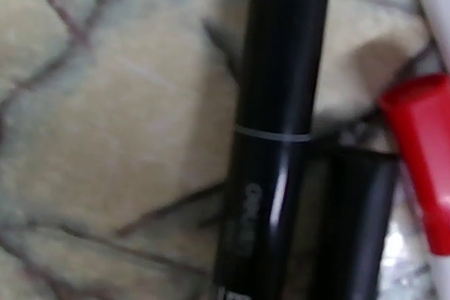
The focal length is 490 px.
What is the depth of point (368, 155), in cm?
9.3
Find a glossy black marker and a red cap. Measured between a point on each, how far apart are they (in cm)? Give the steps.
Glossy black marker: at (283, 43), depth ≈ 8.6 cm
Red cap: at (422, 107), depth ≈ 8.6 cm
Gap across the image ≈ 2.9 cm
Depth gap = 8.6 - 8.6 = 0.0 cm
Total distance = sqrt(gap across the image^2 + depth gap^2) = sqrt(2.9^2 + 0.0^2) = 2.9 cm
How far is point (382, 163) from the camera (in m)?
0.091
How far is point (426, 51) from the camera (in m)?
0.101
